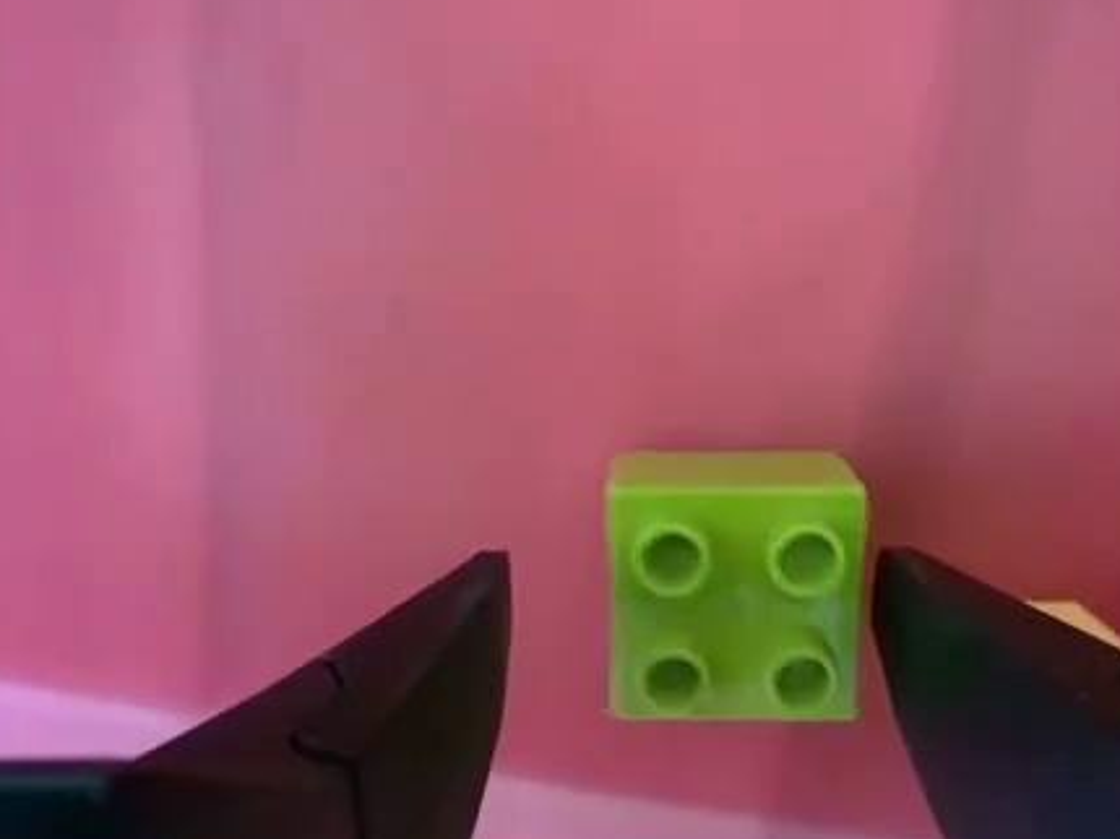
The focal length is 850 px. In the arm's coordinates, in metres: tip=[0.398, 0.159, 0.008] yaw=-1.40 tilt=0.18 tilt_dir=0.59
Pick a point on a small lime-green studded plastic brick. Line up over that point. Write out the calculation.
Small lime-green studded plastic brick: pixel (738, 527)
Spot straight below the gripper: (699, 582)
Error right in the picture ≈ 0.004 m
Error up in the picture ≈ 0.007 m
Picture right, in the arm's axes = (cos(yaw), sin(yaw)) = (cos(-1.40), sin(-1.40)) = (0.170, -0.985)
Picture up, in the arm's axes = (-sin(yaw), cos(yaw)) = (0.985, 0.170)
Move = error right * picture right + error up * picture up = 0.004 * (0.170, -0.985) + 0.007 * (0.985, 0.170) = (0.008, -0.003) m
Goal = tip + move = (0.398, 0.159) + (0.008, -0.003) = (0.406, 0.156) m
Distance to move = sqrt(0.008^2 + (-0.003)^2) = 0.009 m
Lined up before the move (within 0.02 m)? 0.009 < 0.02, so yes
